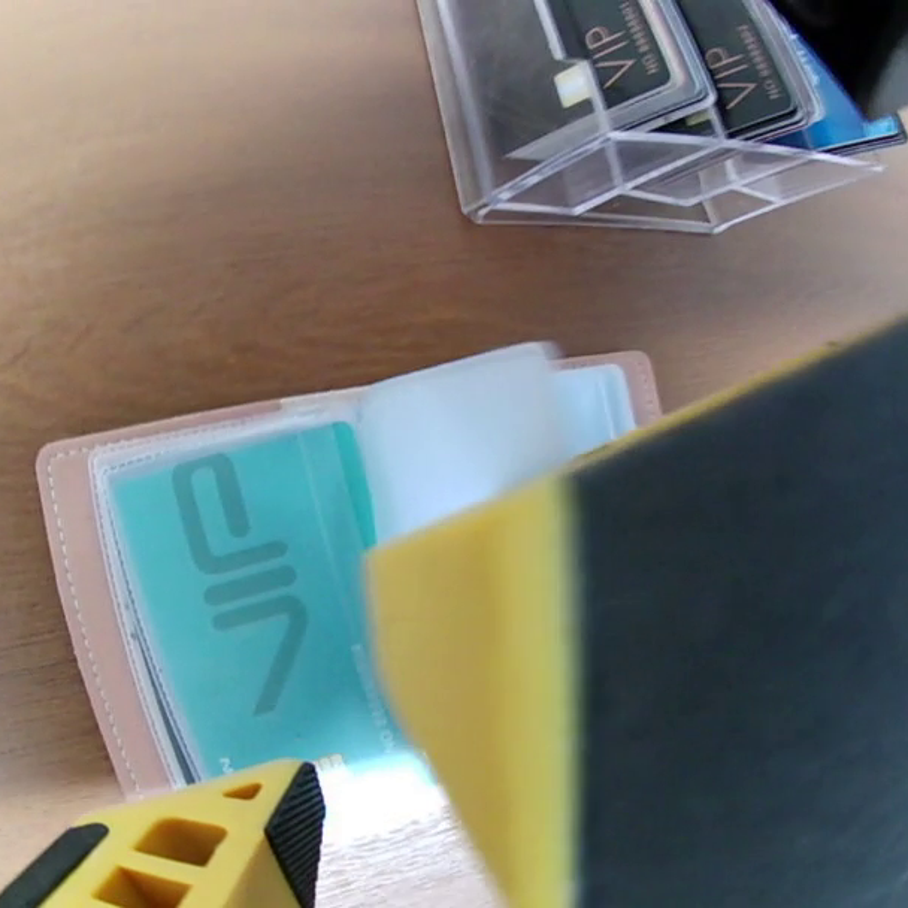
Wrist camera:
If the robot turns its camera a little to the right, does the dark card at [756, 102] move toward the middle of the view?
Yes

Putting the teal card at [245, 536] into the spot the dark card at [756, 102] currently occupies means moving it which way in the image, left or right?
Right

